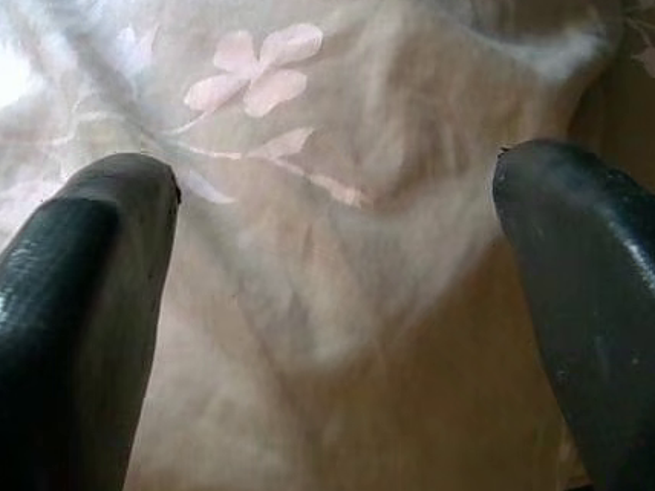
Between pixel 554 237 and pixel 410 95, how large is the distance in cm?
9.7

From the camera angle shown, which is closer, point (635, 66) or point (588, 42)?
point (588, 42)

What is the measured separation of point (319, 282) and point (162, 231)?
6.4 centimetres

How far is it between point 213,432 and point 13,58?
0.153 meters

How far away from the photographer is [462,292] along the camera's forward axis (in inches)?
6.12

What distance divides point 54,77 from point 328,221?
0.114 m

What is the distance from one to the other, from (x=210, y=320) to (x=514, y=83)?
0.106 m

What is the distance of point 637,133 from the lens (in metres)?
0.284

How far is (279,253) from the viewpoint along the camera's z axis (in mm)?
156

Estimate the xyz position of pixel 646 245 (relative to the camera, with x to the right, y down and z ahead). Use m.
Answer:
(0.033, 0.000, 0.063)

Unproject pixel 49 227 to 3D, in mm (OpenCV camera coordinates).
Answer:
(-30, -2, 67)

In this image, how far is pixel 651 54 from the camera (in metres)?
0.295

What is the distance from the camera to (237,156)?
0.560 feet

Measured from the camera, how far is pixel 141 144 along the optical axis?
0.181 m

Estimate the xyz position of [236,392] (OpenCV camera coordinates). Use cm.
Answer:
(-2.2, 3.5, 15.0)

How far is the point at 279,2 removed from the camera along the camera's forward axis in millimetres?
190

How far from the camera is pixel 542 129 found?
17.1cm

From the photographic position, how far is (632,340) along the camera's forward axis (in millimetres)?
64

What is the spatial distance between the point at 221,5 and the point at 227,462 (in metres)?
0.138

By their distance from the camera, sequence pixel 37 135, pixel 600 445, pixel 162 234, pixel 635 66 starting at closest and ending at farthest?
pixel 600 445
pixel 162 234
pixel 37 135
pixel 635 66

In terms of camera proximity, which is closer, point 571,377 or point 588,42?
point 571,377

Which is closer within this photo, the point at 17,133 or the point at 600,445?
the point at 600,445

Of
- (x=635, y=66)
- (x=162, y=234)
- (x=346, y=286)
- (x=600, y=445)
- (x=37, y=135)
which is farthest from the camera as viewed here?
(x=635, y=66)
